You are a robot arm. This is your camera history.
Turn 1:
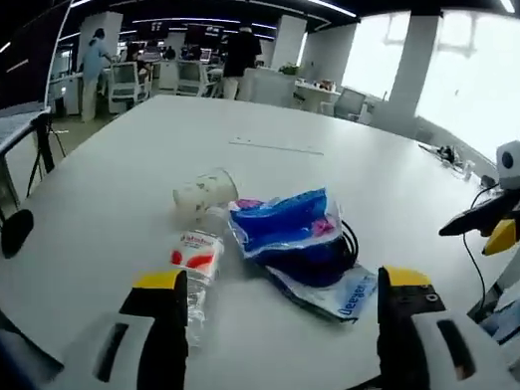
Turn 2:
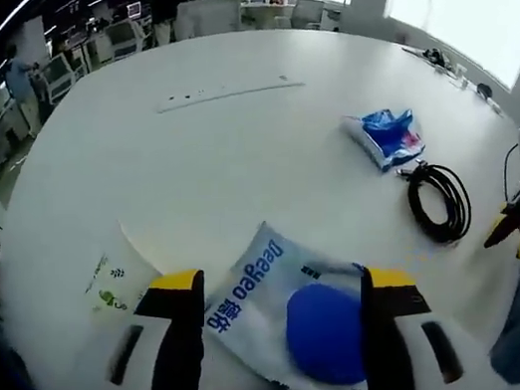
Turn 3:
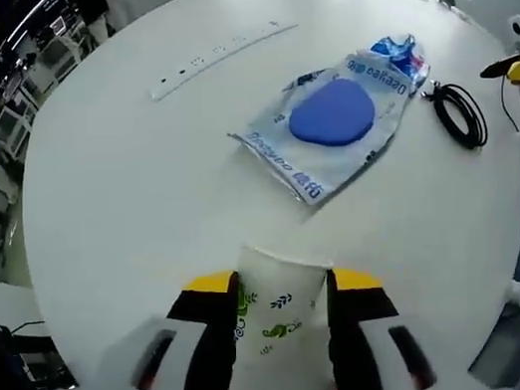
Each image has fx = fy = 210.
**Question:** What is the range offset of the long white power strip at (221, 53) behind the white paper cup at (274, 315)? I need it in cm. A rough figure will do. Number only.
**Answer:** 18

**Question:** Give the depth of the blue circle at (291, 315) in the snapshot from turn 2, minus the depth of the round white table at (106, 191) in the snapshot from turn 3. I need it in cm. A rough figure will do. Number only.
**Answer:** -8

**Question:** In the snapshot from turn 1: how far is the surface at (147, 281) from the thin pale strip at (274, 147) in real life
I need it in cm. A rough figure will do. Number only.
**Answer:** 54

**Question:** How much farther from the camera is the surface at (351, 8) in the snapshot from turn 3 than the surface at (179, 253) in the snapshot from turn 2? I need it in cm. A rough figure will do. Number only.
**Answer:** 14

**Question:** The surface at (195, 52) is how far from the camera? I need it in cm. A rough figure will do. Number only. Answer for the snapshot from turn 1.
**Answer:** 223

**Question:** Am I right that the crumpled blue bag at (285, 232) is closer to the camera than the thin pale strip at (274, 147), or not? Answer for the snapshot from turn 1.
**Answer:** Yes.

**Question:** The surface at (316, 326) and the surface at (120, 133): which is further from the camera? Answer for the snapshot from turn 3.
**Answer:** surface at (120, 133)

